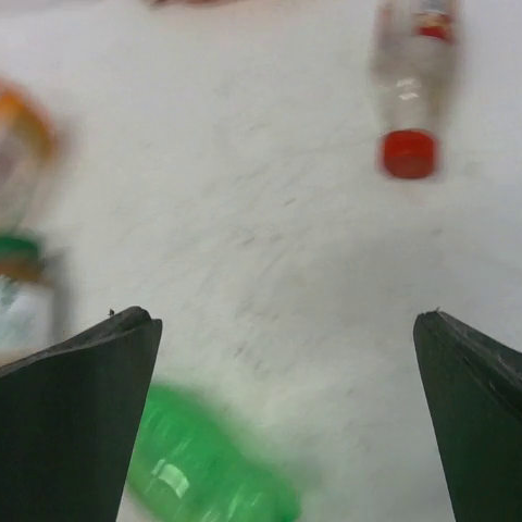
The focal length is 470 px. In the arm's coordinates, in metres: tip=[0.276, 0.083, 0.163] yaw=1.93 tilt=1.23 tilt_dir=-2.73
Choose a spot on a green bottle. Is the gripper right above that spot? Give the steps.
Green bottle: at (197, 483)
Where the gripper would land: (329, 376)
Offset right in the image ≈ -0.065 m
Offset up in the image ≈ -0.058 m
Image right, in the arm's axes = (cos(yaw), sin(yaw)) = (cos(1.93), sin(1.93)) = (-0.352, 0.936)
Image up, in the arm's axes = (-sin(yaw), cos(yaw)) = (-0.936, -0.352)
Move = offset right · image right + offset up · image up = -0.065 · (-0.352, 0.936) + (-0.058) · (-0.936, -0.352) = (0.077, -0.040) m
Goal = tip + move = (0.276, 0.083) + (0.077, -0.040) = (0.353, 0.043) m
Distance to move = √(0.077² + (-0.040)²) = 0.087 m
Lined up (within 0.02 m)? 0.087 ≥ 0.02, so no
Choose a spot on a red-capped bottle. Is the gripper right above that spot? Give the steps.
Red-capped bottle: at (414, 33)
Where the gripper would land: (329, 376)
Offset right in the image ≈ 0.069 m
Offset up in the image ≈ 0.222 m
Image right, in the arm's axes = (cos(yaw), sin(yaw)) = (cos(1.93), sin(1.93)) = (-0.352, 0.936)
Image up, in the arm's axes = (-sin(yaw), cos(yaw)) = (-0.936, -0.352)
Move = offset right · image right + offset up · image up = 0.069 · (-0.352, 0.936) + 0.222 · (-0.936, -0.352) = (-0.232, -0.014) m
Goal = tip + move = (0.276, 0.083) + (-0.232, -0.014) = (0.044, 0.069) m
Distance to move = √((-0.232)² + (-0.014)²) = 0.232 m
Lined up (within 0.02 m)? 0.232 ≥ 0.02, so no
